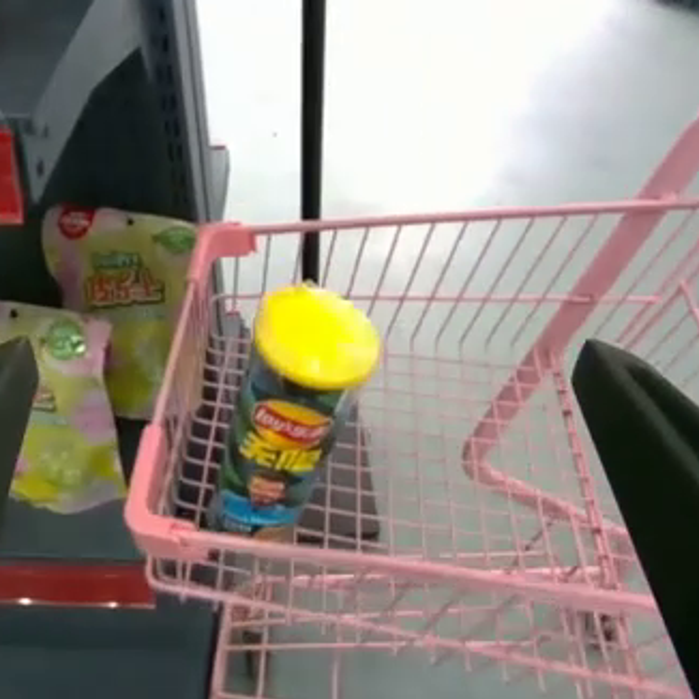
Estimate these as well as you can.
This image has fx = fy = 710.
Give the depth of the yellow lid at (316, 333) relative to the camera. The yellow lid at (316, 333) sits about 37.1 cm away.
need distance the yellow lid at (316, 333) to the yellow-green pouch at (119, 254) I get 34.3 cm.
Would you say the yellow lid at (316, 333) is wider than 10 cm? nope
